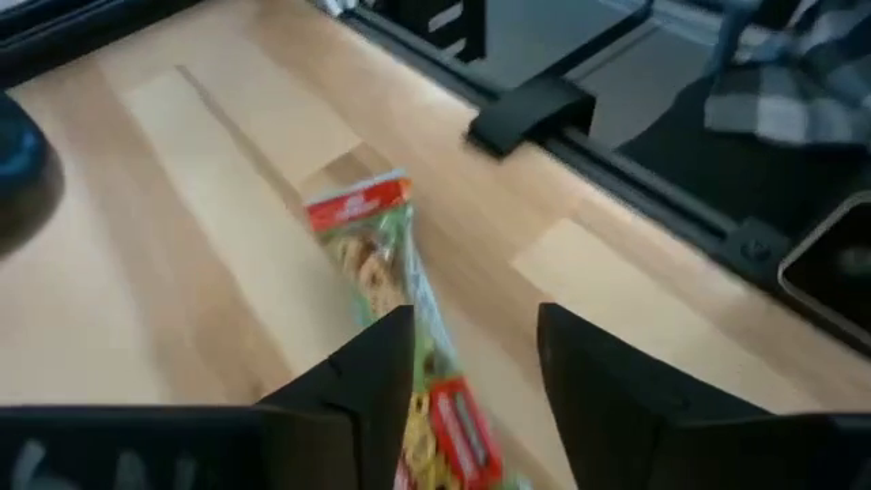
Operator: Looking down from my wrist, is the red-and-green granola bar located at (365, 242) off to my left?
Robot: yes
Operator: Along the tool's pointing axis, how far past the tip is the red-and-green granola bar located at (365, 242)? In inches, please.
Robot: 2.4 in
